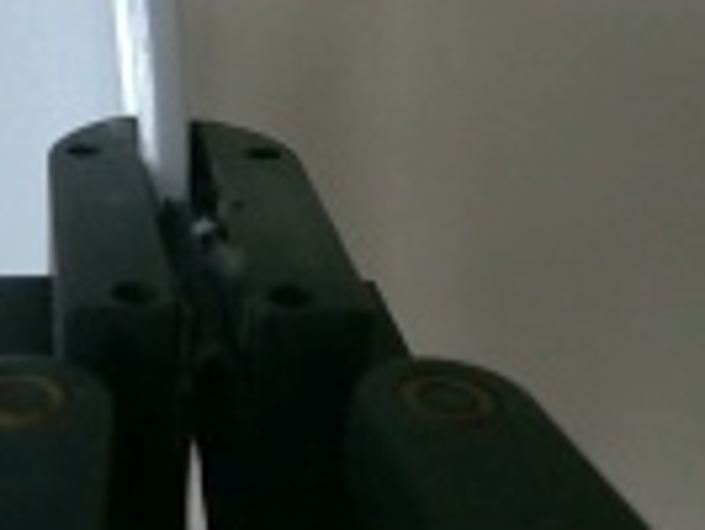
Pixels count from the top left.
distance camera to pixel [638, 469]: 206 millimeters
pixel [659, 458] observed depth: 203 millimeters
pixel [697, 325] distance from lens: 199 millimeters
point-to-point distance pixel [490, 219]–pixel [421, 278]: 19 millimeters
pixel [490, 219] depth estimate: 220 millimeters
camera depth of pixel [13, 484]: 64 millimeters
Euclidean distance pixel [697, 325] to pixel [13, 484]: 152 millimeters
